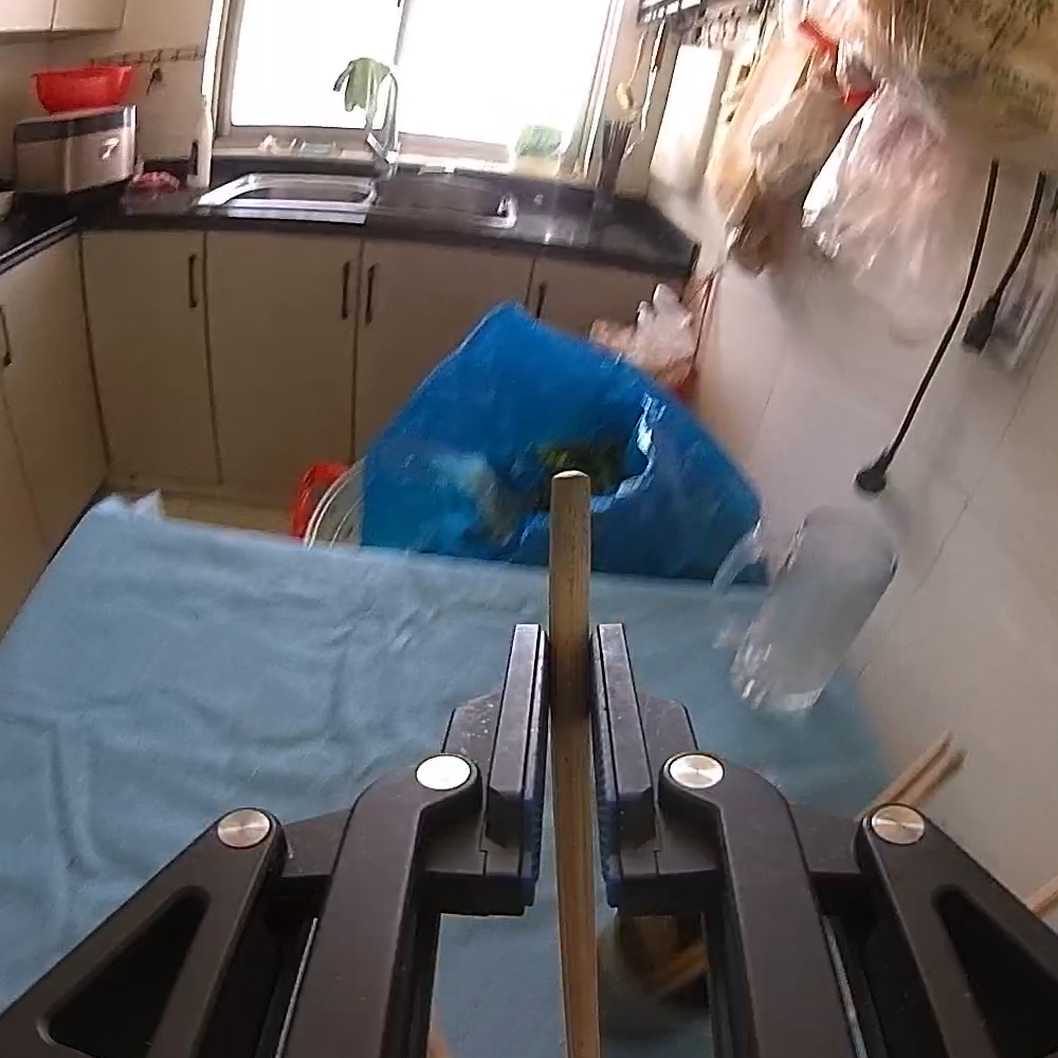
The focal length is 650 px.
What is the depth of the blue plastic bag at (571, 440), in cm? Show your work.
Actual span: about 39.8 cm
Opposite edges: (393, 420), (726, 458)
Apparent span = sqrt((726 - 393)^2 + (458 - 420)^2) = 335 px
Depth = focal length * actual span / apparent span = 650 * 39.8 / 335 = 77.2 cm
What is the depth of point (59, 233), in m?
1.04
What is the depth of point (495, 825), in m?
0.07
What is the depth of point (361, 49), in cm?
154.1
